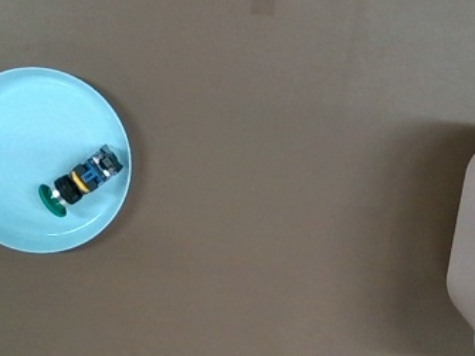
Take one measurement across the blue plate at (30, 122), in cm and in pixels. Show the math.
Physical span: about 18.4 cm
Edge pixels: (36, 68), (36, 251)
Span in the image = 251 - 68 = 183 px
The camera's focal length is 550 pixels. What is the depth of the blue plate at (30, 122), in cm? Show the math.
Distance = focal length * physical span / span in the image = 550 * 18.4 / 183 = 55.3 cm
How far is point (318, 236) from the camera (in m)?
0.57
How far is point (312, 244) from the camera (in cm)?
57.5
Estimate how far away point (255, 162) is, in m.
0.56
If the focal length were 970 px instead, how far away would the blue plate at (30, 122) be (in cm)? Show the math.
Distance = focal length * physical span / span in the image = 970 * 18.4 / 183 = 97.5 cm
